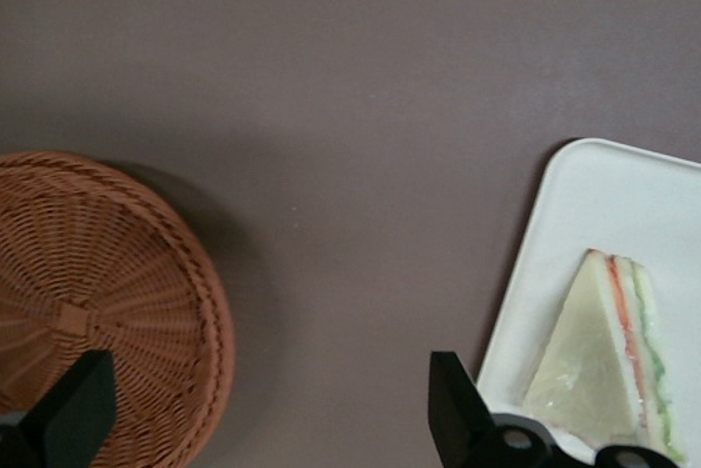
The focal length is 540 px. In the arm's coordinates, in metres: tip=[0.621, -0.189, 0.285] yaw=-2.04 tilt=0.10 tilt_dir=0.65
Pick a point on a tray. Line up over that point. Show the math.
Tray: pixel (676, 215)
Where the gripper would land: (331, 207)
Gap right in the picture ≈ 0.269 m
Gap up in the picture ≈ -0.006 m
Picture right, in the arm's axes = (cos(yaw), sin(yaw)) = (cos(-2.04), sin(-2.04)) = (-0.452, -0.892)
Picture up, in the arm's axes = (-sin(yaw), cos(yaw)) = (0.892, -0.452)
Move = gap right × picture right + gap up × picture up = 0.269 × (-0.452, -0.892) + (-0.006) × (0.892, -0.452) = (-0.127, -0.237) m
New position = tip + move = (0.621, -0.189) + (-0.127, -0.237) = (0.494, -0.426) m
Length of the move = √((-0.127)² + (-0.237)²) = 0.269 m
Already lined up (within 0.02 m)? 0.269 ≥ 0.02, so no
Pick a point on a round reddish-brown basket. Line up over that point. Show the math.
Round reddish-brown basket: pixel (40, 259)
Where the gripper would land: (331, 207)
Gap right in the picture ≈ -0.244 m
Gap up in the picture ≈ -0.043 m
Picture right, in the arm's axes = (cos(yaw), sin(yaw)) = (cos(-2.04), sin(-2.04)) = (-0.452, -0.892)
Picture up, in the arm's axes = (-sin(yaw), cos(yaw)) = (0.892, -0.452)
Move = gap right × picture right + gap up × picture up = -0.244 × (-0.452, -0.892) + (-0.043) × (0.892, -0.452) = (0.072, 0.237) m
New position = tip + move = (0.621, -0.189) + (0.072, 0.237) = (0.693, 0.048) m
Length of the move = √(0.072² + 0.237²) = 0.248 m
Already lined up (within 0.02 m)? 0.248 ≥ 0.02, so no
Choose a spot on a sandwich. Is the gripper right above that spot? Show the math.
Sandwich: pixel (599, 385)
Where the gripper would land: (331, 207)
Gap right in the picture ≈ 0.207 m
Gap up in the picture ≈ -0.134 m
Picture right, in the arm's axes = (cos(yaw), sin(yaw)) = (cos(-2.04), sin(-2.04)) = (-0.452, -0.892)
Picture up, in the arm's axes = (-sin(yaw), cos(yaw)) = (0.892, -0.452)
Move = gap right × picture right + gap up × picture up = 0.207 × (-0.452, -0.892) + (-0.134) × (0.892, -0.452) = (-0.213, -0.124) m
New position = tip + move = (0.621, -0.189) + (-0.213, -0.124) = (0.408, -0.313) m
Length of the move = √((-0.213)² + (-0.124)²) = 0.246 m
Lined up (within 0.02 m)? 0.246 ≥ 0.02, so no
